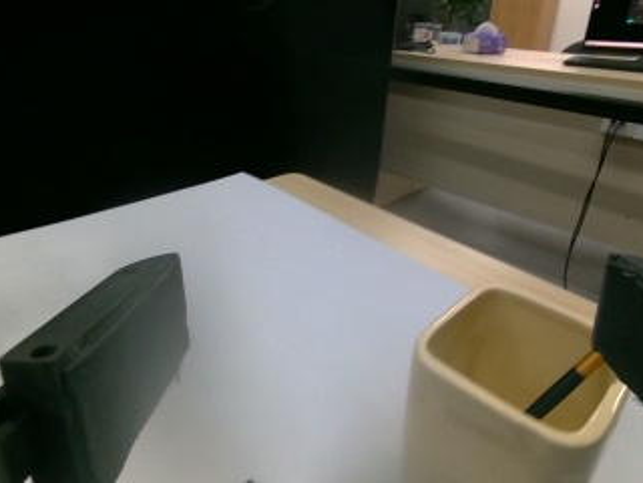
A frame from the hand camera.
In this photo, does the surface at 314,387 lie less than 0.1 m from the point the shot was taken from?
No
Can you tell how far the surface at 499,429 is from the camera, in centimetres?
17 cm from the camera.
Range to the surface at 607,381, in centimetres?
Roughly 19 cm from the viewpoint.
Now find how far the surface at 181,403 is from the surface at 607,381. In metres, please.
I get 0.26 m.
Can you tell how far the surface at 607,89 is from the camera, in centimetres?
Roughly 109 cm from the viewpoint.
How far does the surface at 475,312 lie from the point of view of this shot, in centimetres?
Roughly 23 cm from the viewpoint.
